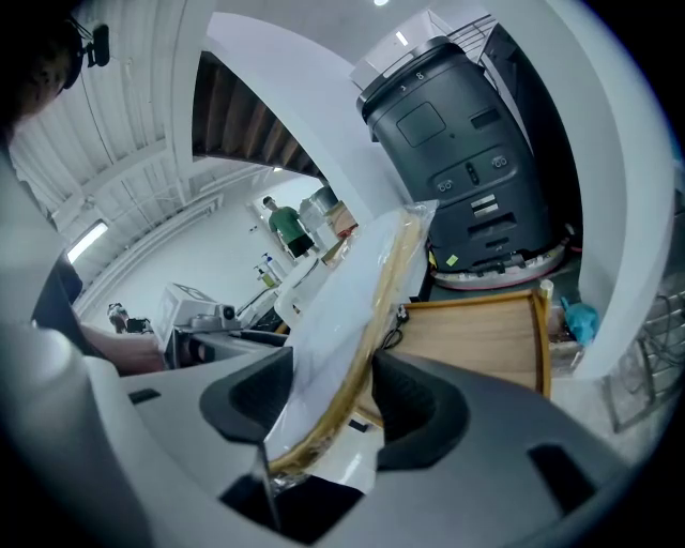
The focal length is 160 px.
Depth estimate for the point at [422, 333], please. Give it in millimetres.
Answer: Roughly 329 mm.
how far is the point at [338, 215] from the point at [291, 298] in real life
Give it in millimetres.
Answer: Roughly 1177 mm in a straight line.
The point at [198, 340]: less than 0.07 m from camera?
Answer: no
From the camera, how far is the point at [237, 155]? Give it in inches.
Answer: About 66.7 in.
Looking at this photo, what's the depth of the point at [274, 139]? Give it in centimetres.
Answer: It's roughly 164.7 cm from the lens.
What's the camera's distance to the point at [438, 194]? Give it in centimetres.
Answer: The point at [438, 194] sits about 55.7 cm away.
